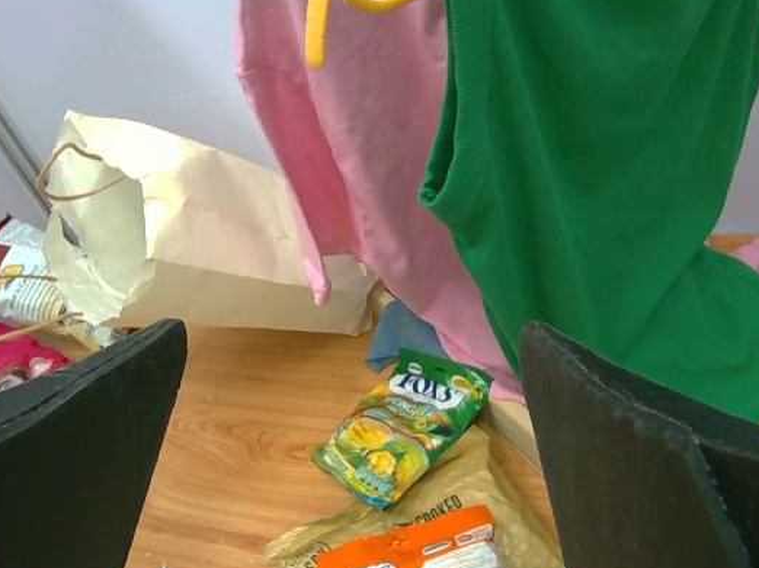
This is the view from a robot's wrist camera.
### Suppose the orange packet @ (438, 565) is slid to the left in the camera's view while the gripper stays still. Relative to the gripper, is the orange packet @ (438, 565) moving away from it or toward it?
Toward it

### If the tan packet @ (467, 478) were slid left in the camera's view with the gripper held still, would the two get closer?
Yes

